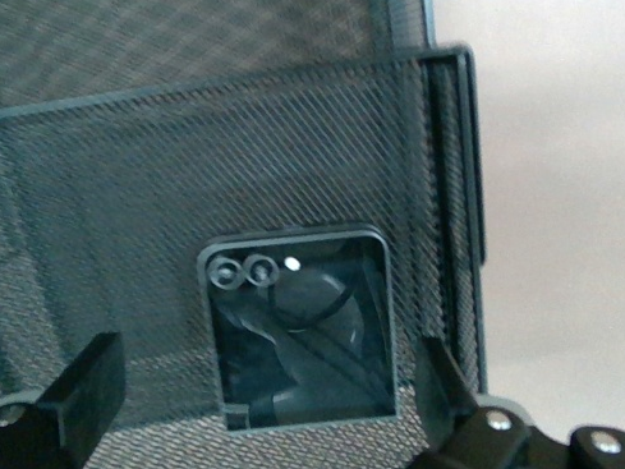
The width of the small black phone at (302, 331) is 0.068 metres.
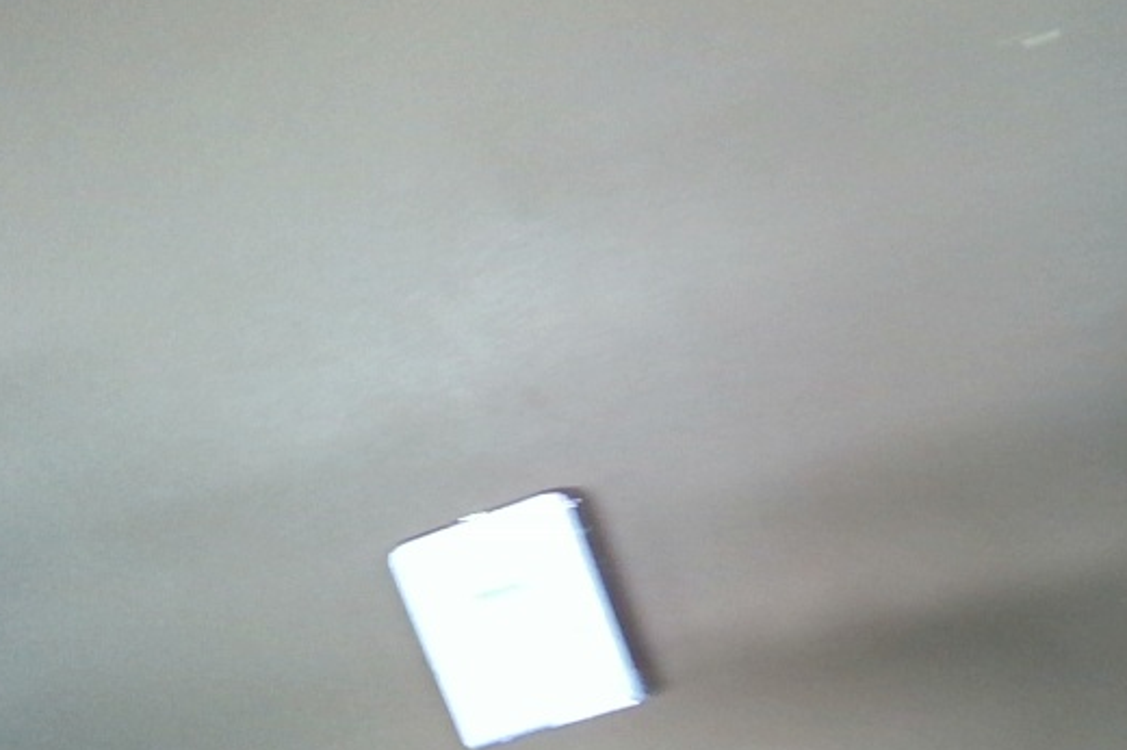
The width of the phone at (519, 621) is 0.085 metres.
